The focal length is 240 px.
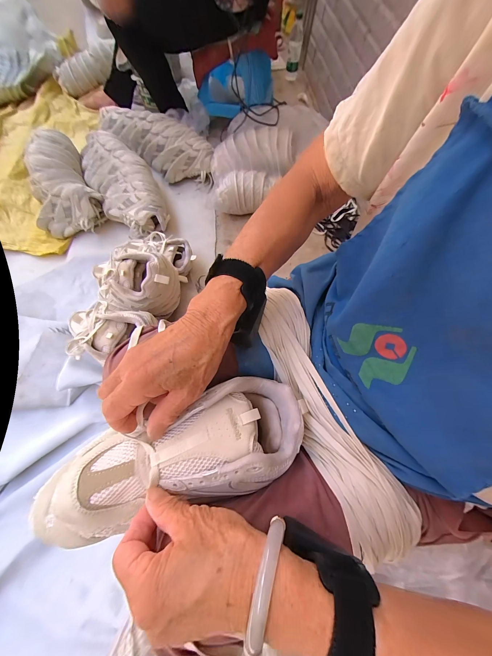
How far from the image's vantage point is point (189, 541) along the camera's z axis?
0.524 feet

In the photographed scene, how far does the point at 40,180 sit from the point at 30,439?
0.841 metres

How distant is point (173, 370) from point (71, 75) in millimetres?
1906

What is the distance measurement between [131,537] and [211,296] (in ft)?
0.633

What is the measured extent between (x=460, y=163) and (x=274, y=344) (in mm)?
221

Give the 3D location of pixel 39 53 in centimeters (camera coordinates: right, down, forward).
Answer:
(-103.5, -137.7, 122.4)

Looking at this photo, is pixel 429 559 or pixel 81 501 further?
pixel 429 559

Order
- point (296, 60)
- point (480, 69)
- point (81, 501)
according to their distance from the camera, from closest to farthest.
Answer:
point (480, 69) < point (81, 501) < point (296, 60)

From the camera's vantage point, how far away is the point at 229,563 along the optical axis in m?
0.148

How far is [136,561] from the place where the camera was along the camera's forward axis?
6.29 inches

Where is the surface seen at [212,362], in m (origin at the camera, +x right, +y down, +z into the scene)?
(-0.029, 0.030, 0.210)

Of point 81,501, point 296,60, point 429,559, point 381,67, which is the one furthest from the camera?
point 296,60

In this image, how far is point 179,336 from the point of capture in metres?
0.207

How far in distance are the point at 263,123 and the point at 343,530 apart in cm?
118.8

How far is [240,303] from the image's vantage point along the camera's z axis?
221mm

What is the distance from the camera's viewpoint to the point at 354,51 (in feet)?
2.930

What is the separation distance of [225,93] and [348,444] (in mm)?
1718

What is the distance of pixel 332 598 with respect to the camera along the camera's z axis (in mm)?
139

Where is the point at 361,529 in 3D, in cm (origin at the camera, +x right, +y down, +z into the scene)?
(11.2, 19.6, 23.7)

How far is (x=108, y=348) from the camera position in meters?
0.457

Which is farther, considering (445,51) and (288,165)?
(288,165)

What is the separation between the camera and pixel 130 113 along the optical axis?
996mm

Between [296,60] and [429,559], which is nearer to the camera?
[429,559]
